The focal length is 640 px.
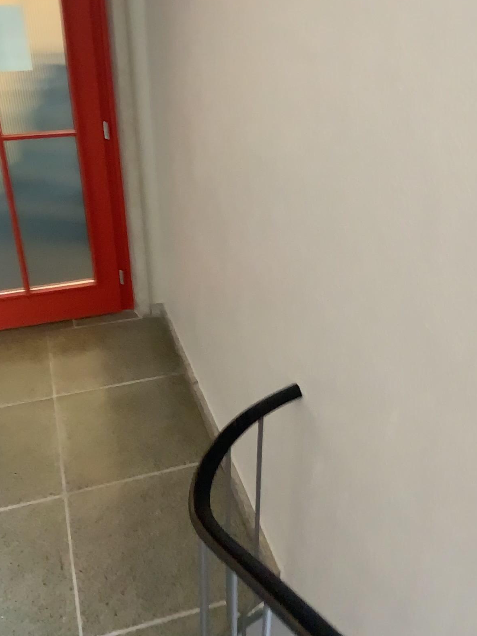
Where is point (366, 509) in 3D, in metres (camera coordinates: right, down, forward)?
(0.29, 0.44, 1.47)

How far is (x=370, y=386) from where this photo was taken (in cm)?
136

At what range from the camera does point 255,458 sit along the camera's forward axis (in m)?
2.08

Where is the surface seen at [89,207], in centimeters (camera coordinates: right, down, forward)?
(-82, -61, 355)

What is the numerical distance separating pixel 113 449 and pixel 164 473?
0.29 m

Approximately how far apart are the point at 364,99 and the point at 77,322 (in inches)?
114

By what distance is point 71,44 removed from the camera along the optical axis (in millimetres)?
3100

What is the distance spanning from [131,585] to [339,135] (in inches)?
69.4

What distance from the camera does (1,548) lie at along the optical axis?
245 centimetres

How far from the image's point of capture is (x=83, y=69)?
3161 mm

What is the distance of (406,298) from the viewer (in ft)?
3.85

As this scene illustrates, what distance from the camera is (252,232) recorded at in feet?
6.49

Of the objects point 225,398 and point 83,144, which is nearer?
point 225,398

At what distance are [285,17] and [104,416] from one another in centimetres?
214

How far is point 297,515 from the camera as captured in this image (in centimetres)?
197

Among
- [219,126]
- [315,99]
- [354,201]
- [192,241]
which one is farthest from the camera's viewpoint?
[192,241]

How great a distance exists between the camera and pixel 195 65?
7.77 feet

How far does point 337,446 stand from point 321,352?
0.23 m

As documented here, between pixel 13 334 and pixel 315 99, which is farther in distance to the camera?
pixel 13 334

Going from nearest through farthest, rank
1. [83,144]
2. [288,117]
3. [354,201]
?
[354,201]
[288,117]
[83,144]

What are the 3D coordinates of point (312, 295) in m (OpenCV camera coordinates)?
(0.18, -0.06, 1.60)

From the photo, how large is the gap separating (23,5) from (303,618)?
9.33 ft

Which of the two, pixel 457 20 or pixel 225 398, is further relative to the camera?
pixel 225 398
